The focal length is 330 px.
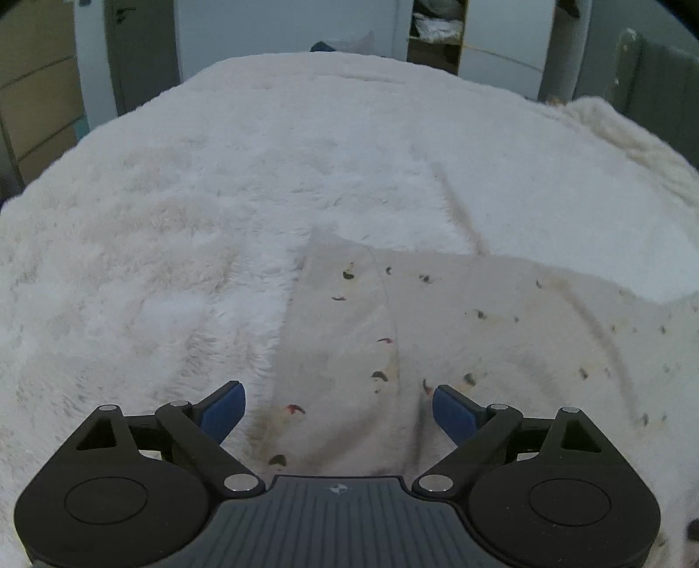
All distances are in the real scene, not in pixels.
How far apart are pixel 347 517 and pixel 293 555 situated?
13 millimetres

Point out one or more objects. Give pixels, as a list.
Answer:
- fluffy bed cover (175, 219)

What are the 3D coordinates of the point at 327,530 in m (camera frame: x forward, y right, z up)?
(0.049, -0.003, -0.039)

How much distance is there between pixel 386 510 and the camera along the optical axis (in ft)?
0.178

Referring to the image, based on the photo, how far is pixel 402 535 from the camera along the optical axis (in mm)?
47

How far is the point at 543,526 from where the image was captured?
0.043 metres

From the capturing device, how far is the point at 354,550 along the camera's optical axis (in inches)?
1.75

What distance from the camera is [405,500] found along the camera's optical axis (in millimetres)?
57

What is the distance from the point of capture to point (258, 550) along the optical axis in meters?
0.043

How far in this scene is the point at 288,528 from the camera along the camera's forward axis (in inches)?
1.92

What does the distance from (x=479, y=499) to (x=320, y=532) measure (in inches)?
1.26

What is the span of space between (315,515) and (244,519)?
0.52 inches

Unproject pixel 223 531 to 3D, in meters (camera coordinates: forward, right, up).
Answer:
(0.046, -0.021, -0.039)

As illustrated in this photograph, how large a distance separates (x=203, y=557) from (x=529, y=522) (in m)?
0.058

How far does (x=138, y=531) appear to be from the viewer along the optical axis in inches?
1.59
